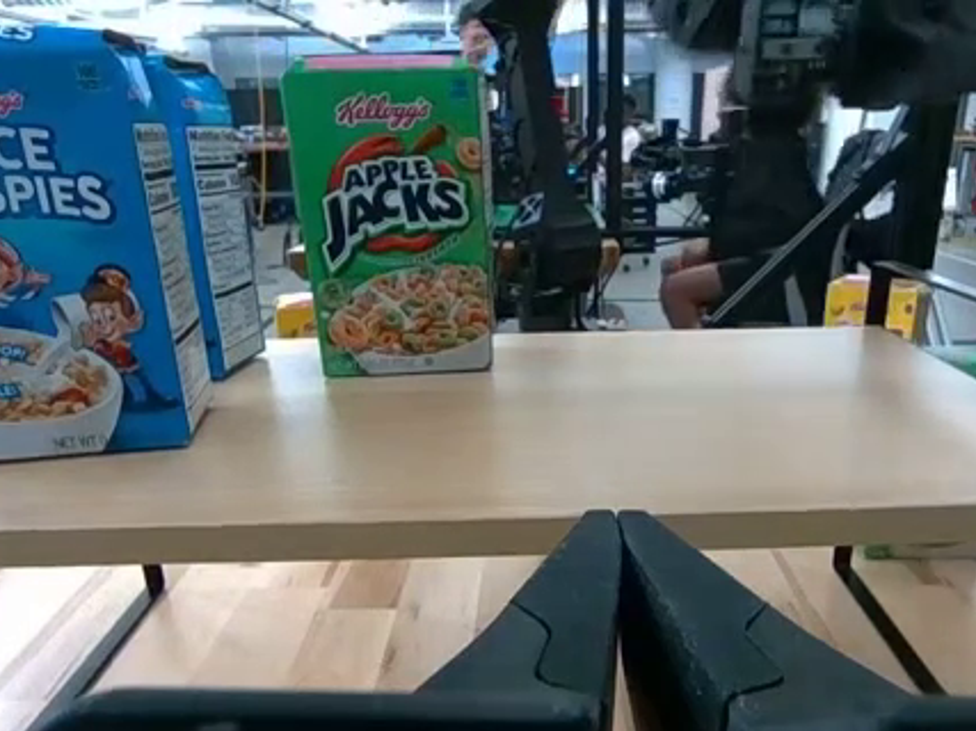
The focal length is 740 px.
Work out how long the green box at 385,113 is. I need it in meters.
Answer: 0.121 metres
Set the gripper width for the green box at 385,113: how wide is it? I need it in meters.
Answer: 0.072 metres
